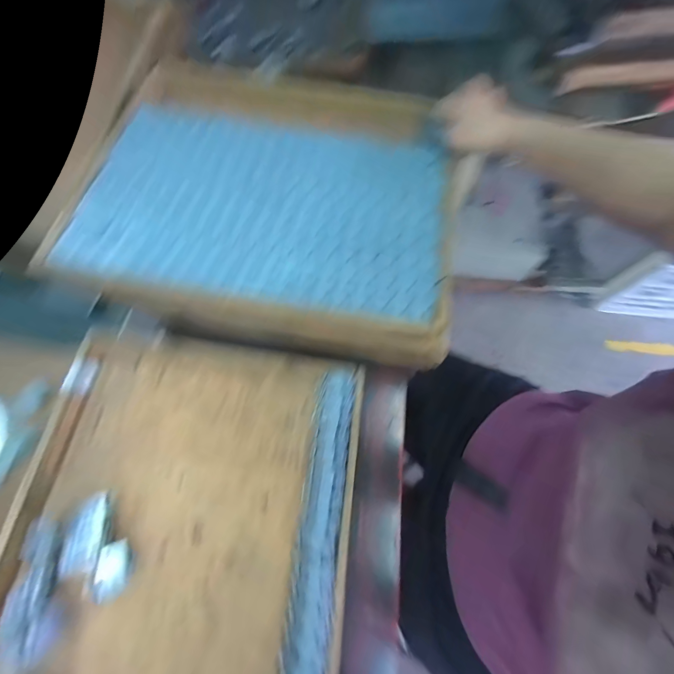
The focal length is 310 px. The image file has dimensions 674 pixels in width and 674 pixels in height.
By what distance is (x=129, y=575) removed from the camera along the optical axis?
365mm

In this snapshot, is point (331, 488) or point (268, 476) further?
point (268, 476)

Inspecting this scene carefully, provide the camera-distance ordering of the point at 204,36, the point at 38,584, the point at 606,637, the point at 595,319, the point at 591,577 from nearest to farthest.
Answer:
the point at 606,637 → the point at 591,577 → the point at 38,584 → the point at 204,36 → the point at 595,319

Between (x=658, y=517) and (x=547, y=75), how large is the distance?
0.776m

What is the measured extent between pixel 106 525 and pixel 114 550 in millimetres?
31

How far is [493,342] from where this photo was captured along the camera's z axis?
1.261 metres

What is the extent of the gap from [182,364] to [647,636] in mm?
503

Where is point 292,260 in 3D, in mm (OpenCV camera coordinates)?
(-55, -95, 384)

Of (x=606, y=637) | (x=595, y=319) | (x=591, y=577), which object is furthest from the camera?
(x=595, y=319)

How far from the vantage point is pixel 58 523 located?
36.6 cm

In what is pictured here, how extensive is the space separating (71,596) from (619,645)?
49.5cm

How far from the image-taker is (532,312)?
121.9cm

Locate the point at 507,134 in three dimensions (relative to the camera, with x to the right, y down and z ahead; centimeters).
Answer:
(21.7, -25.9, 39.4)

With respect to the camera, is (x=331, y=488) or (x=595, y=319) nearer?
(x=331, y=488)

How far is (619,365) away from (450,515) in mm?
1221

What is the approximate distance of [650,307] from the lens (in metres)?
1.140

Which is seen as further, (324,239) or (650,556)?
(324,239)

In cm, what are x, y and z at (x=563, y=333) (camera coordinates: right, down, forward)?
(88.6, -1.4, 121.0)

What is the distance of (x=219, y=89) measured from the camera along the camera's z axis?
49.9 centimetres

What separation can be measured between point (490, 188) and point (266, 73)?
28.69 inches

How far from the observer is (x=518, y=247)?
109.6cm

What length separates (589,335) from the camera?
1.188 m

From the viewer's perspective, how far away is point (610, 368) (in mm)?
1167
